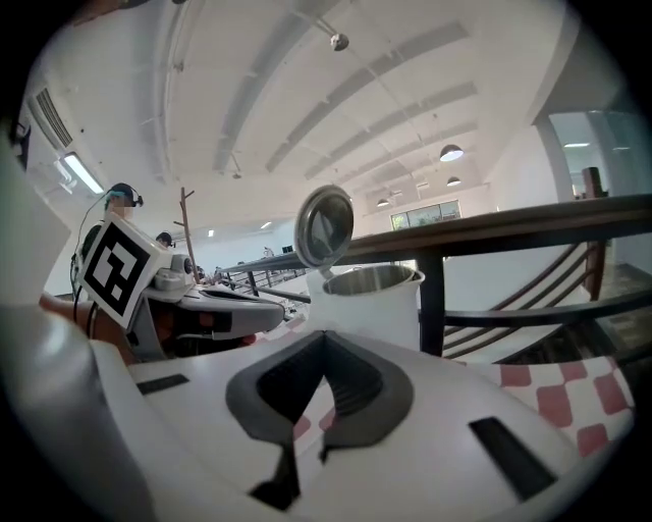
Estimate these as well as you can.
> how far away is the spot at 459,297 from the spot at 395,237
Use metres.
About 0.233 m.
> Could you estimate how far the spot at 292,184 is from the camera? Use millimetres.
About 4843 mm.
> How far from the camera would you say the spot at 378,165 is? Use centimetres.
About 468.4 cm.
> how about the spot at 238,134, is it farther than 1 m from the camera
Yes.
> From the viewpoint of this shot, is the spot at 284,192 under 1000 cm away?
Yes.
